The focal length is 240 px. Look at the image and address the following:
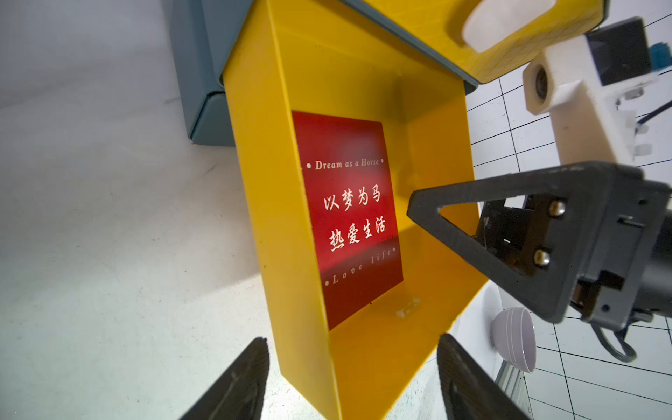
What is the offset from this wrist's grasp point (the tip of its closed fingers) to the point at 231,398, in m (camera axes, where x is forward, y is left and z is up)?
(-0.029, 0.032, 0.001)

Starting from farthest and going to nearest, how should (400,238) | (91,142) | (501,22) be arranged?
(400,238) → (91,142) → (501,22)

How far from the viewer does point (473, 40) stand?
12.4cm

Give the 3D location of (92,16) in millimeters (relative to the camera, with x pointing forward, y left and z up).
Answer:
(152, 163, 117)

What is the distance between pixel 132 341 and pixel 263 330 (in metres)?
0.082

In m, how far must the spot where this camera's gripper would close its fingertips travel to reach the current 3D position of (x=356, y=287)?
0.081

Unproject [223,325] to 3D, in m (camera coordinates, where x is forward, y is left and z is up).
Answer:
(0.174, 0.091, -0.080)

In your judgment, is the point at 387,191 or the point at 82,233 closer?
the point at 82,233

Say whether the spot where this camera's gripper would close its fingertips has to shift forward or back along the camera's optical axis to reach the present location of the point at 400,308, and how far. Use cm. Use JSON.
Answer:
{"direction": "forward", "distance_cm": 7.6}

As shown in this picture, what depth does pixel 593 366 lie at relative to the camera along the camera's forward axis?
1.656 feet

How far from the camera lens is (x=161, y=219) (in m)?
0.159

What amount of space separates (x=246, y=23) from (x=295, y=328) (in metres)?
0.117

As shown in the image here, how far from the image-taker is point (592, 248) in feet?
0.318

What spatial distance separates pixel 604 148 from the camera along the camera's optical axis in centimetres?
12.3

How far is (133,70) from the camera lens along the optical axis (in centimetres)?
16.1

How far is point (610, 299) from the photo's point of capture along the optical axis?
0.331 feet

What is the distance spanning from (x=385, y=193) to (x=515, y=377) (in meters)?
0.650

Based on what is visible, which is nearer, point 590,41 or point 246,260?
point 590,41

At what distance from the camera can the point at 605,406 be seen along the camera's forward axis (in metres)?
0.501

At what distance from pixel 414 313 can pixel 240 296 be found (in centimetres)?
13.2

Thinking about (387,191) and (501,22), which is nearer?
(501,22)

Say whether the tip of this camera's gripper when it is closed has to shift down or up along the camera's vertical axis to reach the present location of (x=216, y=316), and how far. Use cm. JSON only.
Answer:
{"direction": "down", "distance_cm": 2.2}

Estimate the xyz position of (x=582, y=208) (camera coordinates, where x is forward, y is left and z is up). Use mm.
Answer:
(98, -98, 1)

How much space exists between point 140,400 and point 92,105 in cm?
17.0

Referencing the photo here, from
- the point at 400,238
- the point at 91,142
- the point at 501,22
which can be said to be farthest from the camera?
the point at 400,238

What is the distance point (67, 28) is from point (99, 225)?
0.114 meters

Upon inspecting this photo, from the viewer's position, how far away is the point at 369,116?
0.197m
